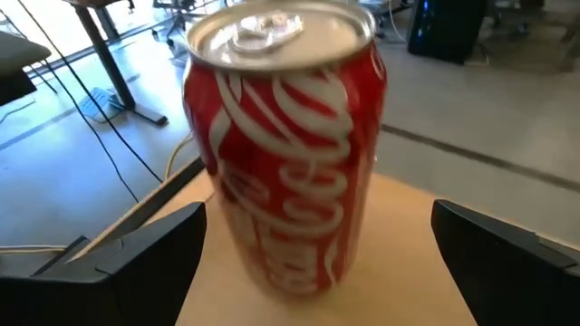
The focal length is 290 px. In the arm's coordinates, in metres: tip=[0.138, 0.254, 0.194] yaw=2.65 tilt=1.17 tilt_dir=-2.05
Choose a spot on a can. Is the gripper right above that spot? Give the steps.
Can: at (289, 144)
Going straight down, the gripper lands at: (319, 216)
Error right in the picture ≈ -0.009 m
Error up in the picture ≈ -0.006 m (measured in the arm's xy plane; from this camera angle, the point appears above the landing spot)
Picture right, in the arm's axes = (cos(yaw), sin(yaw)) = (cos(2.65), sin(2.65)) = (-0.882, 0.472)
Picture up, in the arm's axes = (-sin(yaw), cos(yaw)) = (-0.472, -0.882)
Move = error right × picture right + error up × picture up = -0.009 × (-0.882, 0.472) + (-0.006) × (-0.472, -0.882) = (0.011, 0.001) m
Target = tip + move = (0.138, 0.254) + (0.011, 0.001) = (0.149, 0.255) m
Length of the move = √(0.011² + 0.001²) = 0.011 m
Lined up (within 0.02 m)? 0.011 < 0.02, so yes
